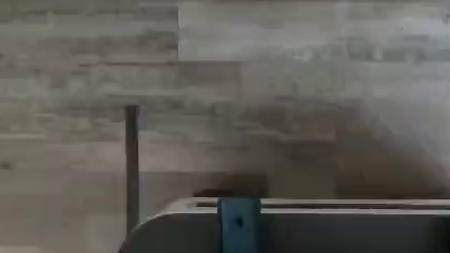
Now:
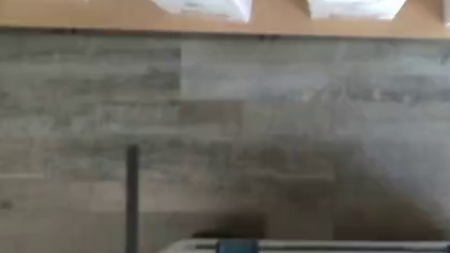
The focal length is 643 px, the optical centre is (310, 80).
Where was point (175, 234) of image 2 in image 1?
[176, 193]
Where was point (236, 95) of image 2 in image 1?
[235, 56]
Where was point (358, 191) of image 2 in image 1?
[359, 151]
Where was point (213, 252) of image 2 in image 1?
[215, 210]
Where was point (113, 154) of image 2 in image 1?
[111, 115]
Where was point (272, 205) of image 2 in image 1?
[273, 165]
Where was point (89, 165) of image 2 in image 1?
[88, 127]
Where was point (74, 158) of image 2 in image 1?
[72, 119]
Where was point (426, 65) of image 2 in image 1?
[429, 24]
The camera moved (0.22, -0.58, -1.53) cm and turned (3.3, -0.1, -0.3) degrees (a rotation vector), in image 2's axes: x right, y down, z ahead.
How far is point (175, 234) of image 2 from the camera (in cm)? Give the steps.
Match in image 1: (176, 193)
Lens distortion: small
Corrected for the turn = (176, 193) rotated by (-3.3, 0.1, 0.3) degrees = (175, 231)
Parallax in y = 231 − 234 = -3 px, too small to triangulate
Estimated depth ≈ 101.3 cm
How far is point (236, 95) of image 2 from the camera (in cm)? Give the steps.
Match in image 1: (235, 56)
Lens distortion: small
Corrected for the turn = (235, 56) rotated by (-3.3, 0.1, 0.3) degrees = (236, 93)
Parallax in y = 93 − 95 = -2 px, too small to triangulate
Estimated depth ≈ 102.3 cm
